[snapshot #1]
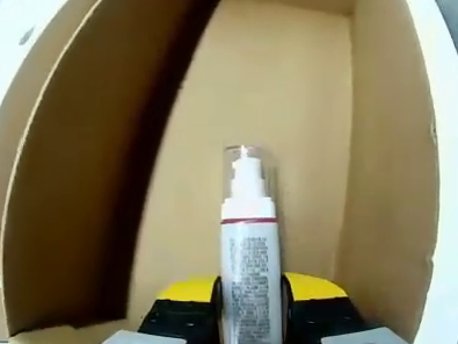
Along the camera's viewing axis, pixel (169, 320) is 2.8 inches out.
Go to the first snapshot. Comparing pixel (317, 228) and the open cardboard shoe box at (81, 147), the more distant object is pixel (317, 228).
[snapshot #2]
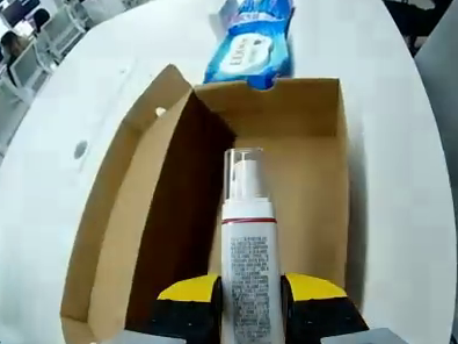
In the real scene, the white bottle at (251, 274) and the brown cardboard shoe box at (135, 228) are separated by 5.6 inches, point to point.
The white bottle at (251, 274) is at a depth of 4.0 inches.
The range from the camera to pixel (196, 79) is 15.8 inches.
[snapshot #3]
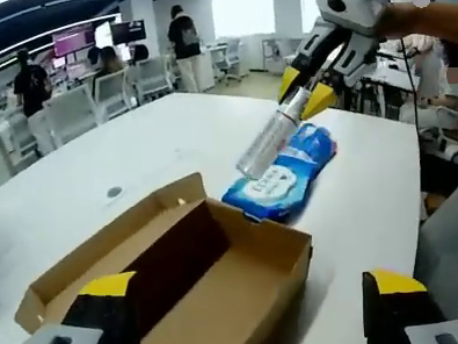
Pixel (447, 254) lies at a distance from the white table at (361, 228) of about 6.1 inches.
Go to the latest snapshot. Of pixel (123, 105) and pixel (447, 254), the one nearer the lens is pixel (447, 254).
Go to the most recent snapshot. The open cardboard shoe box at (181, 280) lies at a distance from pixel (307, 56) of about 12.9 inches.
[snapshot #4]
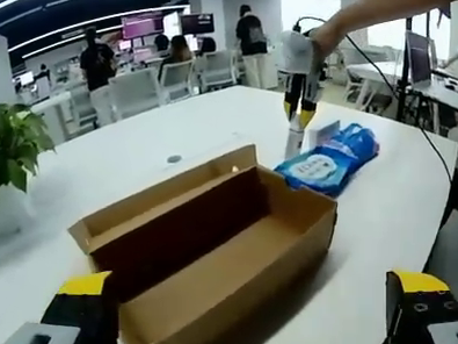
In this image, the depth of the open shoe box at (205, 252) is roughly 14.1 inches.
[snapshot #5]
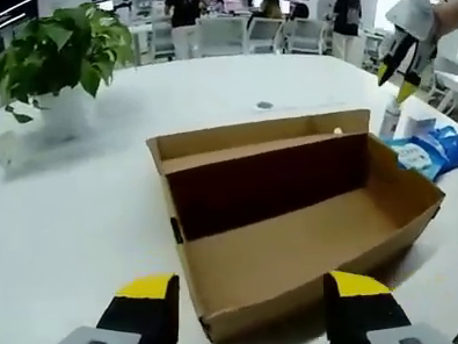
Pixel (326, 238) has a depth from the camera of 10.9 inches.
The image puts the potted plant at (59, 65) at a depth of 13.6 inches.
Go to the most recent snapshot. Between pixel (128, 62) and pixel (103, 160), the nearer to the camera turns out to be pixel (103, 160).
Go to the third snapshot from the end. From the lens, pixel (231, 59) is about 179.5 inches away.
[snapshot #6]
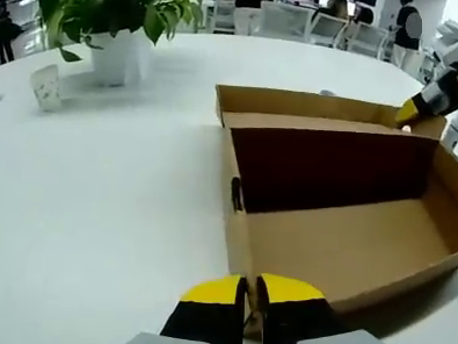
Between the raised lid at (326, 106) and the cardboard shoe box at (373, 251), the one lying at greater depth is the raised lid.
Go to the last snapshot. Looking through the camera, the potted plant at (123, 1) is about 12.7 inches away.
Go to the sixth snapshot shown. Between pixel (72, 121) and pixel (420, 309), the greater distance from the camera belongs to pixel (72, 121).
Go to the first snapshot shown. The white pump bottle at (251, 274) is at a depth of 4.1 inches.
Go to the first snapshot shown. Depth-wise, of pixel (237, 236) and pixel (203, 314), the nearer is pixel (203, 314).
